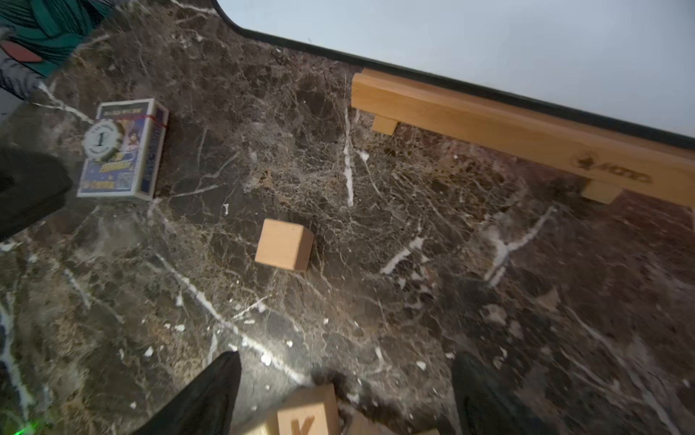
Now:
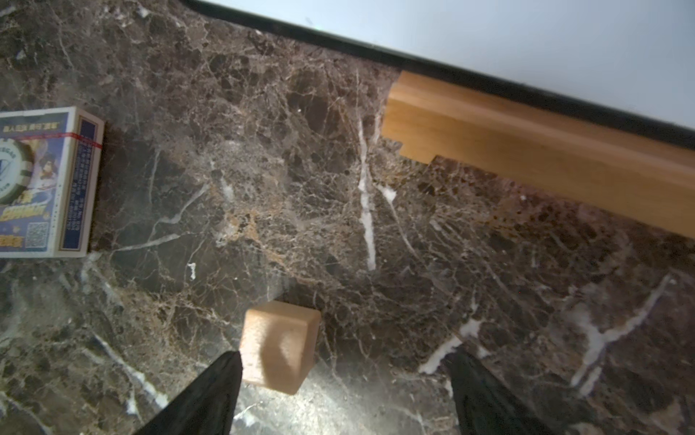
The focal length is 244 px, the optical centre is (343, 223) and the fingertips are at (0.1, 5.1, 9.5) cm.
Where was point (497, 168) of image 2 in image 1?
[431, 126]
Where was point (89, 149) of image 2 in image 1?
[159, 127]
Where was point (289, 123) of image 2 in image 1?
[297, 110]
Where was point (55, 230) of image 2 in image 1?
[137, 177]
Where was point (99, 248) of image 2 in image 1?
[161, 195]
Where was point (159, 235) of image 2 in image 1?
[203, 185]
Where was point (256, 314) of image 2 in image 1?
[268, 222]
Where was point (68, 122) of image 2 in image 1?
[148, 108]
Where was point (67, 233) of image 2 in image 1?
[143, 181]
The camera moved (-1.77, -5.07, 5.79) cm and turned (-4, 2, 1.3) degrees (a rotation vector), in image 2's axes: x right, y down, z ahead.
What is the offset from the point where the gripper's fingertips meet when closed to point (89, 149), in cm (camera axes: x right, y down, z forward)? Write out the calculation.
In image 1: (159, 127)
Lens distortion: small
Corrected for the turn = (159, 127) rotated by (4, -2, -1.3) degrees = (137, 108)
Disparity in x = 137 - 89 = 48 px
Pixels from centre = 137 - 343 = -206 px
Depth = (focal length * move right - pixels from centre * move ahead) / disparity = (244 * (-1.77) - (-206) * 5.79) / 48 = (-431.88 - (-1192.74)) / 48 = 760.86 / 48 = 15.9 cm
Right of the camera ~ -16.6 cm
Down from the camera ~ -4.5 cm
Offset = (right, down, depth) - fingertips = (-16.6, -4.5, 15.9) - (0.1, 5.1, 9.5) = (-16.7, -9.6, 6.4) cm
Would the fingertips close on that exact spot? no
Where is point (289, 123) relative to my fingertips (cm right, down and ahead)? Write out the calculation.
In image 1: (297, 110)
Lens distortion: small, but non-square pixels can throw off triangulation
Depth ~ 15.3 cm
Right of the camera ~ -3.4 cm
Down from the camera ~ -5.9 cm
Offset = (right, down, depth) - fingertips = (-3.4, -5.9, 15.3) - (0.1, 5.1, 9.5) = (-3.5, -11.0, 5.8) cm
Would the fingertips close on that exact spot? no
